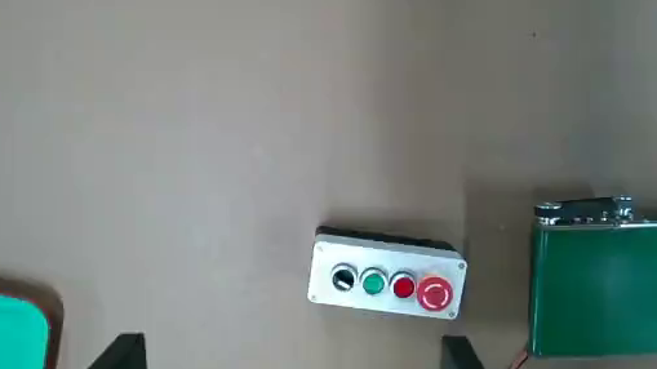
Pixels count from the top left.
Q1. Does the red mushroom stop button at <434, 293> have a width below 8 cm? Write 1 for yes and 0 for no.
A1. 1

Q2. Measured from the camera's view, what's the offset of the red mushroom stop button at <434, 293> from the green button at <374, 283> in left/right, up/down and forward/back? (Unit: cm)
A2. 6.3 cm to the right / 1.0 cm down / 0.8 cm back

